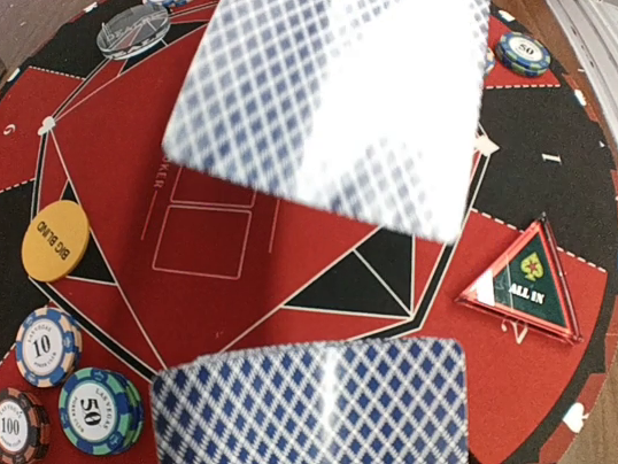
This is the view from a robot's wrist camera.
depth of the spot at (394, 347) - 6 cm
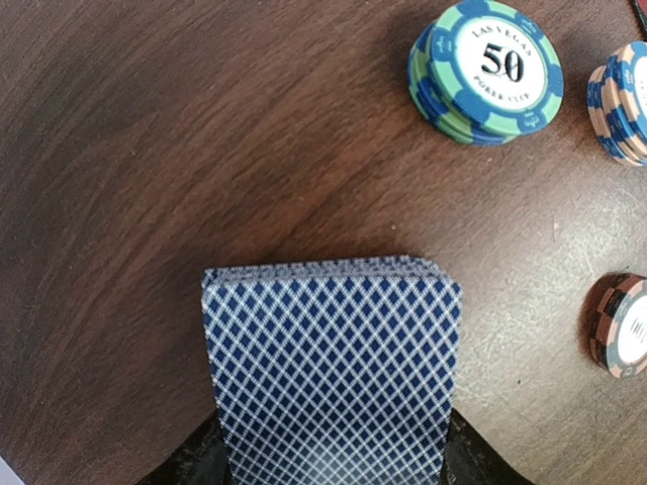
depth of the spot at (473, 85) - 7 cm
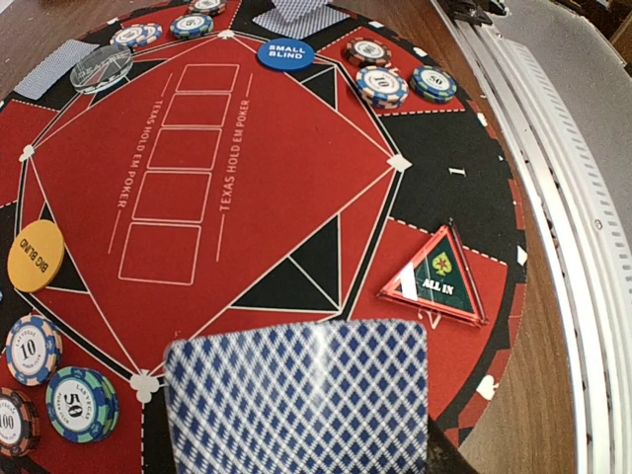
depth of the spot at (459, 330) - 18 cm
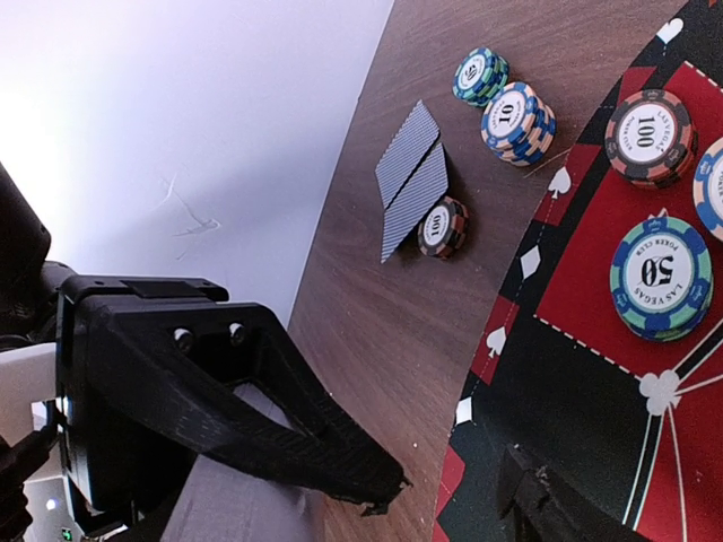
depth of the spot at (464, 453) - 18 cm
